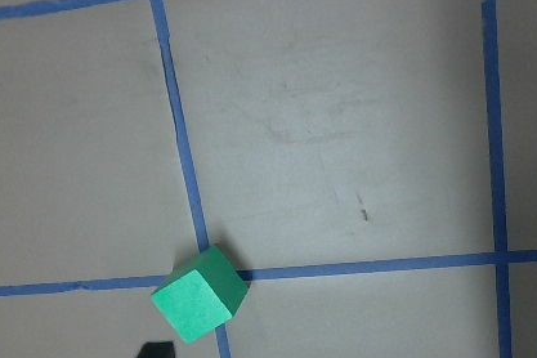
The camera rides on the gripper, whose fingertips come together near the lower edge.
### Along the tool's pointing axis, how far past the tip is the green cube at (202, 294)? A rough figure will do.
28 centimeters

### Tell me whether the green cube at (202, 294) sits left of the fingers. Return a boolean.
true

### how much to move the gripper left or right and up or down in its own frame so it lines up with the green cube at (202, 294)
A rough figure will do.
left 10 centimeters, down 9 centimeters

